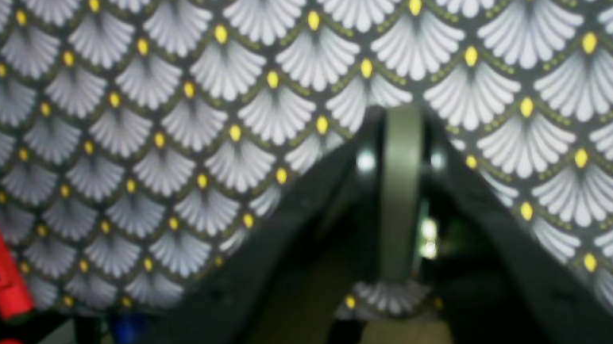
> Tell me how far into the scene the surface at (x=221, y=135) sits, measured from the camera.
Around 191 mm.
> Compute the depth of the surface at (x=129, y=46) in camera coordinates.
Around 197 mm.
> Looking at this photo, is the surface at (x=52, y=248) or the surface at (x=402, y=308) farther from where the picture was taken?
The surface at (x=52, y=248).
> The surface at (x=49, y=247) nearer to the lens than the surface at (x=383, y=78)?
No.
